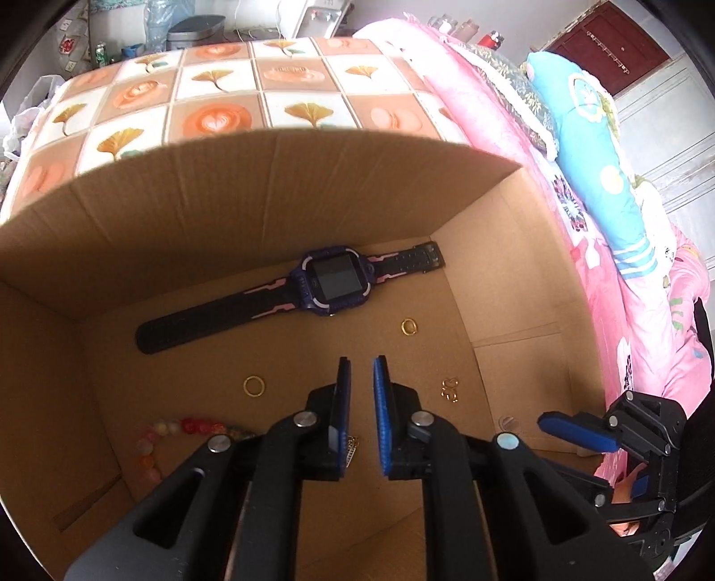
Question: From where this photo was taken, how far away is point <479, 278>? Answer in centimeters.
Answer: Roughly 20.2 cm from the viewpoint.

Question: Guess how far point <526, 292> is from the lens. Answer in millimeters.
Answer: Somewhere near 166 mm.

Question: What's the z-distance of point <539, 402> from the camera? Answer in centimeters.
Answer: Estimated at 16.8 cm.

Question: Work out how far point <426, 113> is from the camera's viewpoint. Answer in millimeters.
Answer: 274 mm from the camera.

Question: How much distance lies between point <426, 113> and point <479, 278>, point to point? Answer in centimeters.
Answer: Best guess: 22.6 cm.

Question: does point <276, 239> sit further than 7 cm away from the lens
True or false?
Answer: true

